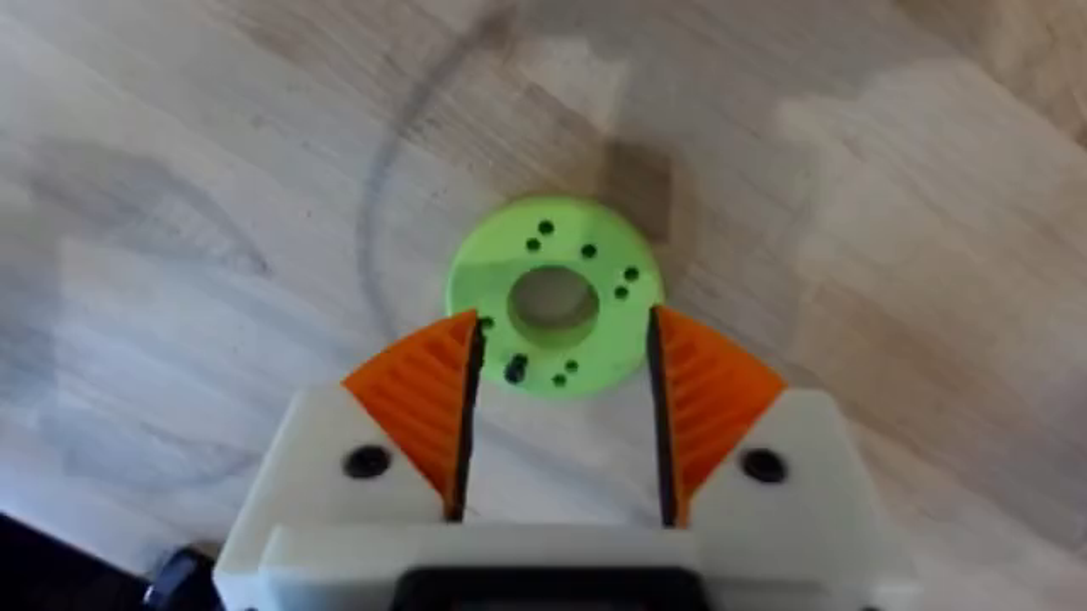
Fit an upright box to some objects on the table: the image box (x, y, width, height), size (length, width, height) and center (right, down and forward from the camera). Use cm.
- green plastic ring: [447, 197, 217, 202]; [8.3, 8.1, 2.3]; [0.4, -0.5, 25.5] cm

